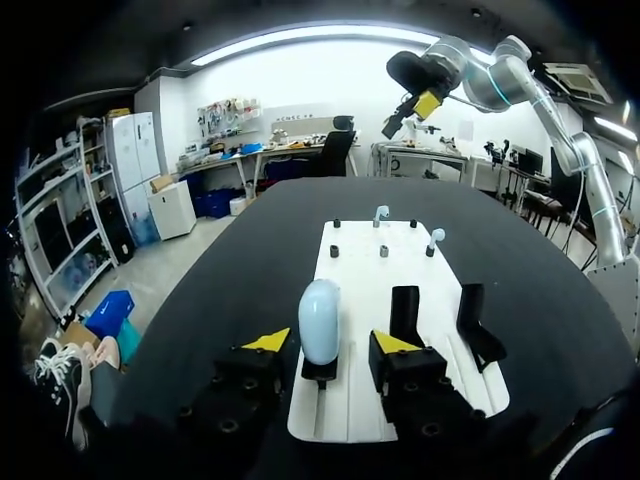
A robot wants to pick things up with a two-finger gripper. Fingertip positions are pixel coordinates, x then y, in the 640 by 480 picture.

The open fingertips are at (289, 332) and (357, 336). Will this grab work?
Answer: Yes

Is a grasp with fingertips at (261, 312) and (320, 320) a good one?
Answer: No

